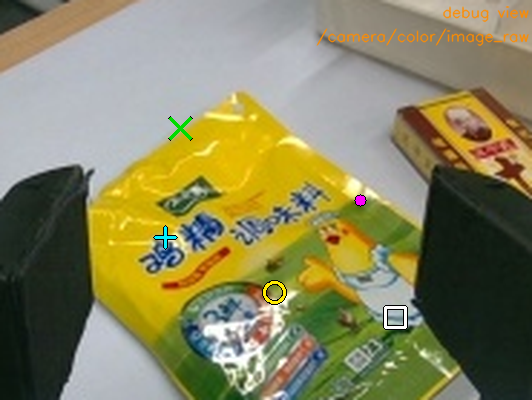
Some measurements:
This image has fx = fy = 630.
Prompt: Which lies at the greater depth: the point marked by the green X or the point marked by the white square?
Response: the point marked by the green X

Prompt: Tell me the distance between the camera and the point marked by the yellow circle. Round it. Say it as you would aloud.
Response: twenty-eight centimetres

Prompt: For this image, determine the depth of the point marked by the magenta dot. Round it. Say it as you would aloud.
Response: thirty-three centimetres

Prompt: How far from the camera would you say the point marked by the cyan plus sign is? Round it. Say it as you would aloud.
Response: thirty-one centimetres

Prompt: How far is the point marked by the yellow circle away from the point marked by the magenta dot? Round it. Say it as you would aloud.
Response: eight centimetres

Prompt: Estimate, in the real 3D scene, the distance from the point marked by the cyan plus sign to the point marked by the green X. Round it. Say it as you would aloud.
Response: ten centimetres

